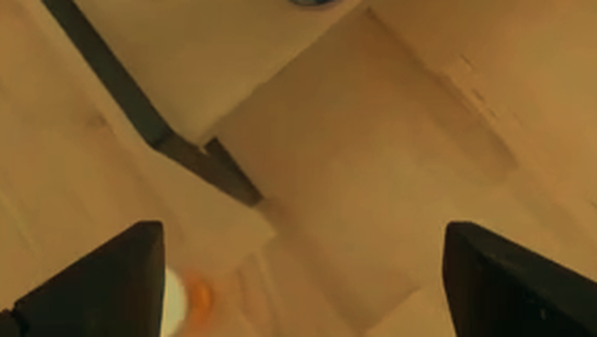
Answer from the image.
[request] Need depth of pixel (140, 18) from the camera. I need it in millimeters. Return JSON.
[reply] {"result_mm": 311}
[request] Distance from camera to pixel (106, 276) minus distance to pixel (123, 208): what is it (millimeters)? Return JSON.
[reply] {"result_mm": -370}
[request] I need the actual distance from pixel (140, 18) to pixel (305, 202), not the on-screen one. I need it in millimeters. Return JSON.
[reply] {"result_mm": 171}
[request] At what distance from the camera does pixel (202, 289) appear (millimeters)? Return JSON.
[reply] {"result_mm": 430}
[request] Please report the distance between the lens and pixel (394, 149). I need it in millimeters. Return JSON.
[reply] {"result_mm": 432}
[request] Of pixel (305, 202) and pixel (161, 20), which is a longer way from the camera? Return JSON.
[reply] {"result": "pixel (305, 202)"}
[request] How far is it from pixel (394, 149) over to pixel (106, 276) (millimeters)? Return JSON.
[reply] {"result_mm": 359}
